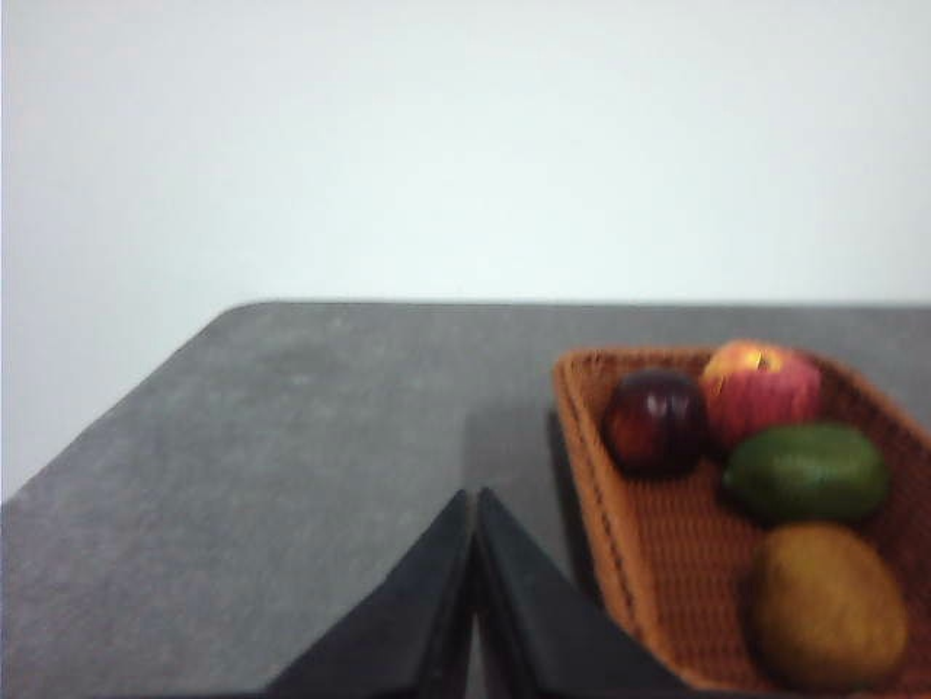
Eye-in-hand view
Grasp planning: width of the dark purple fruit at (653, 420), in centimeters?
5.8 centimeters
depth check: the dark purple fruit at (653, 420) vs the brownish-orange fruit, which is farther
The dark purple fruit
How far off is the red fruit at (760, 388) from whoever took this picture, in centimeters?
38.6 centimeters
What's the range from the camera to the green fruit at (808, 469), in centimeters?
33.9 centimeters
